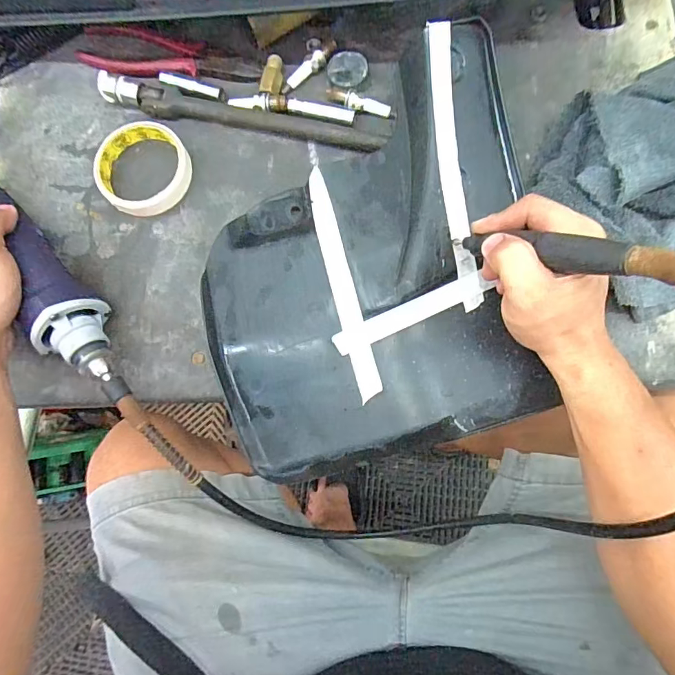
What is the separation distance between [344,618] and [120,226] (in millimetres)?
418

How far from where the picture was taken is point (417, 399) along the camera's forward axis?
374 millimetres

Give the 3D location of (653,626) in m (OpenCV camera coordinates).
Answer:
(0.205, 0.187, 0.294)

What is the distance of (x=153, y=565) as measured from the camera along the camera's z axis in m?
0.42

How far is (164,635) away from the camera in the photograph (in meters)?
0.40

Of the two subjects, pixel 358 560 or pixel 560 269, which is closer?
pixel 560 269

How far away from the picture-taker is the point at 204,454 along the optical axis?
51.4 cm

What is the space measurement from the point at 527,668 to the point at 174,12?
650mm

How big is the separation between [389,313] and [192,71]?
31.4cm

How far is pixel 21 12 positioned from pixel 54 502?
0.94 m

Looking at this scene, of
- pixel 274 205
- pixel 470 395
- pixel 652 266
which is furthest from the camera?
pixel 274 205

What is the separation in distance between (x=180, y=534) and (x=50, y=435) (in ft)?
2.42

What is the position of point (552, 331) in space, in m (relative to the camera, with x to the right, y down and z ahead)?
(0.146, -0.004, 0.307)

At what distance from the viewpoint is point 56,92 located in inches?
18.30

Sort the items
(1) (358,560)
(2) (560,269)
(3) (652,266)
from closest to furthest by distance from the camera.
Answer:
(3) (652,266), (2) (560,269), (1) (358,560)

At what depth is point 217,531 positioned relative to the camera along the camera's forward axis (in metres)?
0.43

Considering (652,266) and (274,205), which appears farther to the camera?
(274,205)

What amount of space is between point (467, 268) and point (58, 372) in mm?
380

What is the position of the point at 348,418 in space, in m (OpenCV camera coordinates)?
(0.009, 0.065, 0.367)

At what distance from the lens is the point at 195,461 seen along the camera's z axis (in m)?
0.50

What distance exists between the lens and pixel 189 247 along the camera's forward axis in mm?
423

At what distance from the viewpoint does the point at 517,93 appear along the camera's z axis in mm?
436

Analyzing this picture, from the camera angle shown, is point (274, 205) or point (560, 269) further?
point (274, 205)
